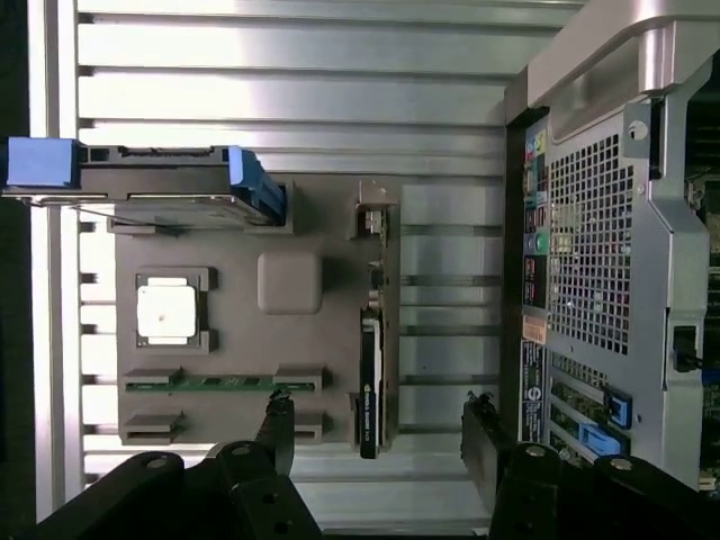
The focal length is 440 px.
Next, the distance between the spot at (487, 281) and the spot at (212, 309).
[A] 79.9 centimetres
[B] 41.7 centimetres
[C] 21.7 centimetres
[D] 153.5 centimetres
[C]
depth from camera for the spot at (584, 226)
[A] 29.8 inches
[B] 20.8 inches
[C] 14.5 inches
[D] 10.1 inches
[D]
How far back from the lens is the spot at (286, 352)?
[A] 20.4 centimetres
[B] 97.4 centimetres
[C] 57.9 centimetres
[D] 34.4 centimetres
[D]
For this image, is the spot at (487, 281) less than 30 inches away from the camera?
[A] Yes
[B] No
[A]
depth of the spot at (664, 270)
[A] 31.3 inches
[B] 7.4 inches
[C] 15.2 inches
[B]
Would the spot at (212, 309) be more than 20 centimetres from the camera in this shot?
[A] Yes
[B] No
[A]
